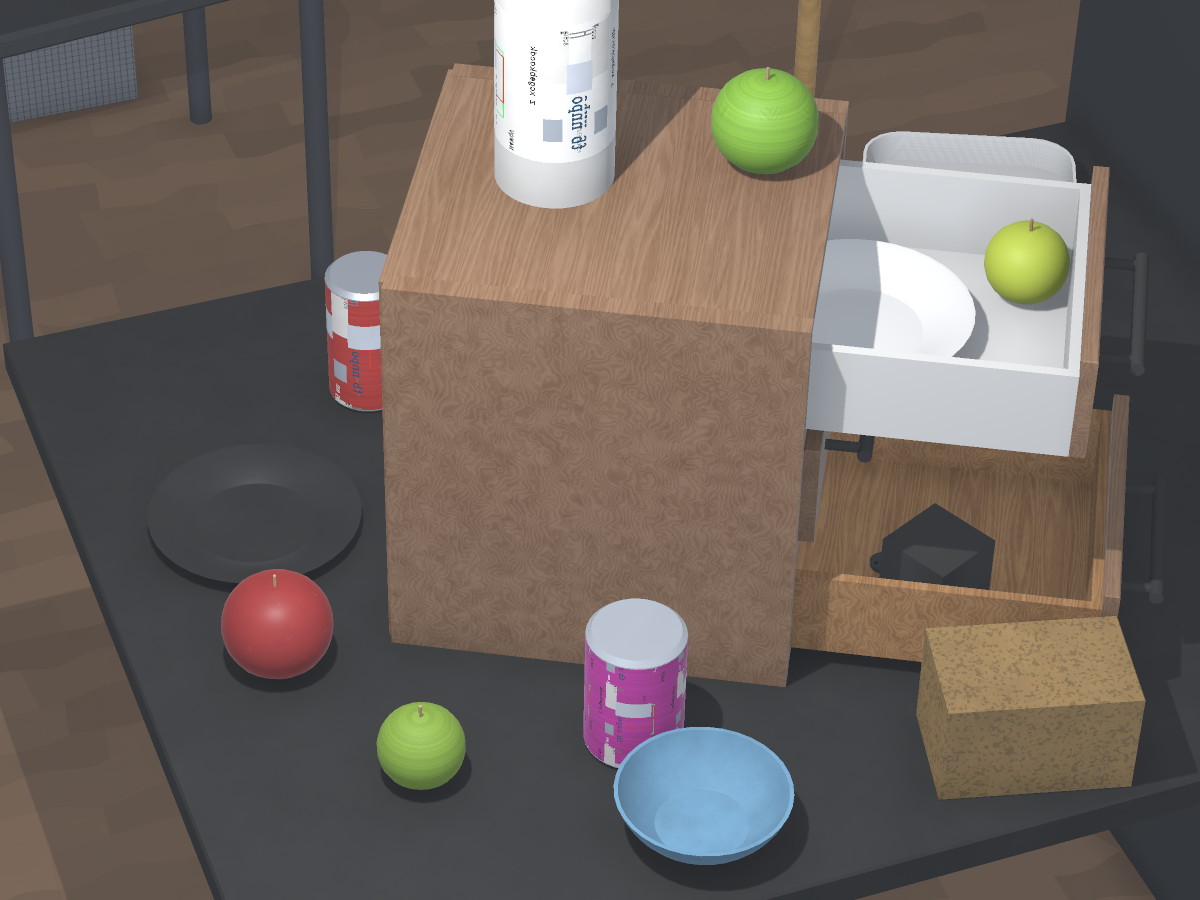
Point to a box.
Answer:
[1029, 707]

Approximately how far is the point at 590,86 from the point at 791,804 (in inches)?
20.79

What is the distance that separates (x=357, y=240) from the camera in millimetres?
4178

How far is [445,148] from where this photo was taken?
251.9 cm

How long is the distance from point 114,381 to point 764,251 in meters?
0.67

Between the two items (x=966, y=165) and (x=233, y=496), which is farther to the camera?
(x=966, y=165)

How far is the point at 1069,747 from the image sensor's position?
2462mm

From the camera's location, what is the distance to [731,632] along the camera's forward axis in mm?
2544

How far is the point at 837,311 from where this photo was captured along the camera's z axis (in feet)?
8.33

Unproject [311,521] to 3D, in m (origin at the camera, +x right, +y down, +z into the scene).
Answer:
(-0.228, 0.057, 2.701)

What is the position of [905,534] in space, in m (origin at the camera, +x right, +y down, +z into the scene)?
(0.232, 0.064, 2.586)

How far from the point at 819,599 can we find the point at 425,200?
419mm

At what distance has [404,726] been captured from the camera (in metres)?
2.45

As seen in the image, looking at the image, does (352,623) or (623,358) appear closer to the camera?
(623,358)

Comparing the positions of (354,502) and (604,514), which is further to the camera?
(354,502)

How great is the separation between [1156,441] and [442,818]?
72.0 cm

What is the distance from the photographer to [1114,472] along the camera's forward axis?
8.556ft

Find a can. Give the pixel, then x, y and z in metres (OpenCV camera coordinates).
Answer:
(354,330), at (-0.198, -0.097, 2.756)

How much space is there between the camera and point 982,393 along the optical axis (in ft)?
7.88
